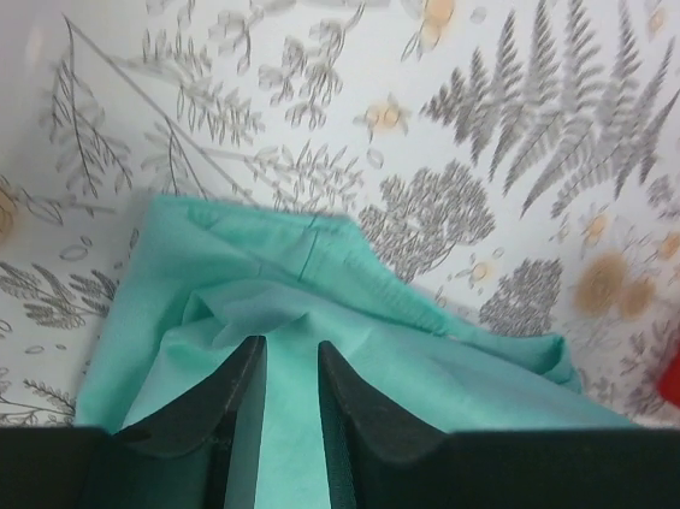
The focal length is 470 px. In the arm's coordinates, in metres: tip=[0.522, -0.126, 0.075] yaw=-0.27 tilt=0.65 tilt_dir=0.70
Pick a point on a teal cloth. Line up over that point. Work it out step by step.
Teal cloth: pixel (223, 273)
Where the gripper would land: (260, 319)
Gap right in the image ≈ -0.008 m
Gap up in the image ≈ 0.012 m
Image right, in the arm's axes = (cos(yaw), sin(yaw)) = (cos(-0.27), sin(-0.27)) = (0.964, -0.267)
Image up, in the arm's axes = (-sin(yaw), cos(yaw)) = (0.267, 0.964)
Move = gap right * image right + gap up * image up = -0.008 * (0.964, -0.267) + 0.012 * (0.267, 0.964) = (-0.005, 0.014) m
New position = tip + move = (0.522, -0.126) + (-0.005, 0.014) = (0.517, -0.112) m
Length of the move = sqrt((-0.005)^2 + 0.014^2) = 0.015 m
Lined up before moving (within 0.02 m)? 0.015 < 0.02, so yes
